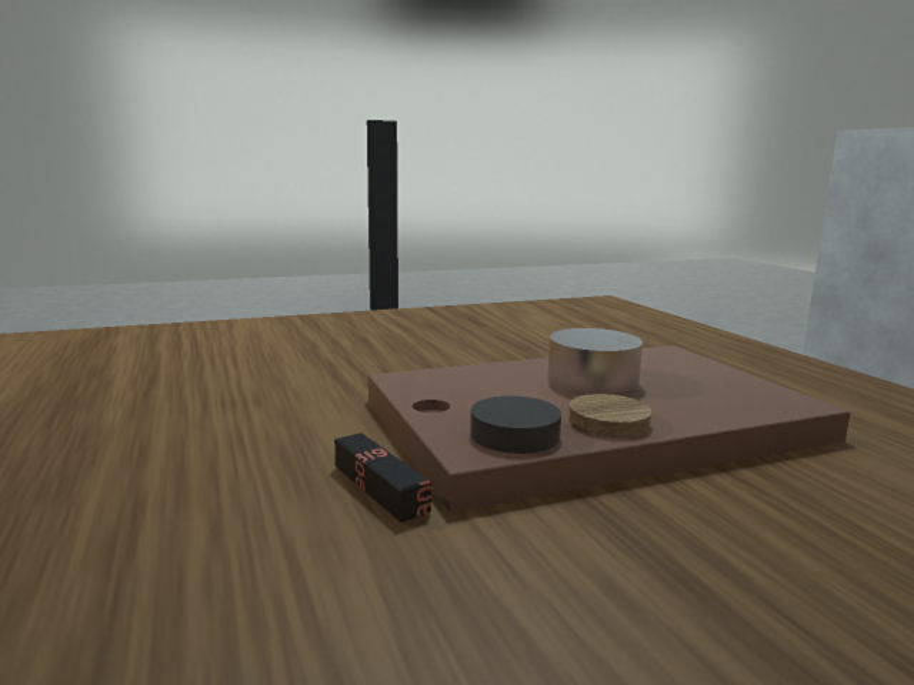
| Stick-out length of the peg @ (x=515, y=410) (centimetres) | 1 cm |
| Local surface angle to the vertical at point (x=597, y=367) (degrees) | 0 deg |
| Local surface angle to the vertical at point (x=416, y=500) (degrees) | 0 deg |
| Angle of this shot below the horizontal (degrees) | 15 deg |
